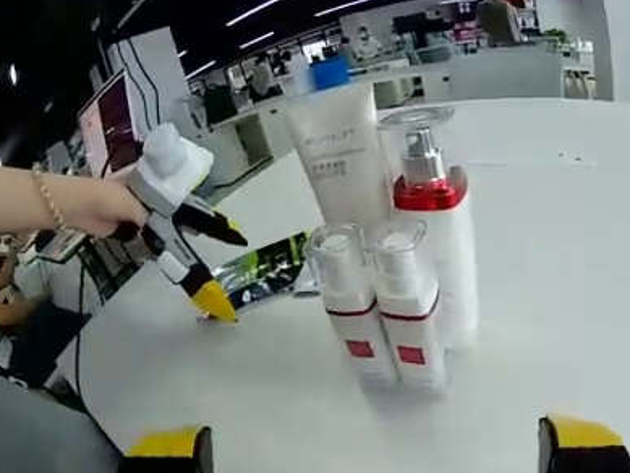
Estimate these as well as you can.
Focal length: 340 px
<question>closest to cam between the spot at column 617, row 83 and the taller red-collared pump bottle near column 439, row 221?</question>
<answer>Between the spot at column 617, row 83 and the taller red-collared pump bottle near column 439, row 221, the lens is nearest to the taller red-collared pump bottle near column 439, row 221.</answer>
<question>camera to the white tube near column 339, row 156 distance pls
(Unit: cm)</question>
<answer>Measured from the camera, the white tube near column 339, row 156 is 19.8 cm away.</answer>
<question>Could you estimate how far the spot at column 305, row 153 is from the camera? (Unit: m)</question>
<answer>In this image, the depth of the spot at column 305, row 153 is roughly 0.208 m.</answer>
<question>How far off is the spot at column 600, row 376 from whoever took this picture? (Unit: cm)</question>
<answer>Looking through the camera, the spot at column 600, row 376 is about 15.0 cm away.</answer>
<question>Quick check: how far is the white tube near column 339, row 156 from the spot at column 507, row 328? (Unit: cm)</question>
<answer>The Euclidean distance from the white tube near column 339, row 156 to the spot at column 507, row 328 measures 17.4 cm.</answer>
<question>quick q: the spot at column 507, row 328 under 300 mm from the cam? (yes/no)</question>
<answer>yes</answer>
